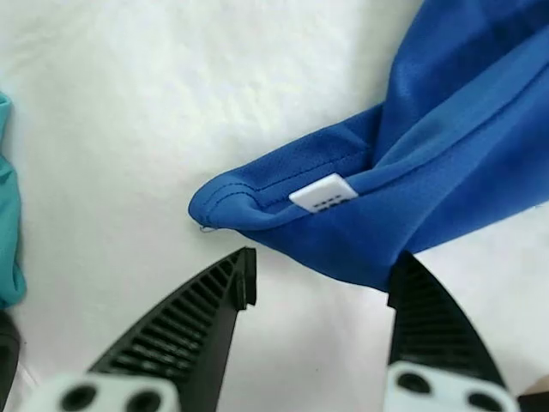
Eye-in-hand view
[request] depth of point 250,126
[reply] Close to 15.0 cm.
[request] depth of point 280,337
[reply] Close to 17.5 cm.
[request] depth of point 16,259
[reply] Close to 19.0 cm.
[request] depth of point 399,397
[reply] Close to 7.1 cm.
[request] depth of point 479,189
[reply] Close to 13.0 cm.
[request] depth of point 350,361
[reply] Close to 17.2 cm.
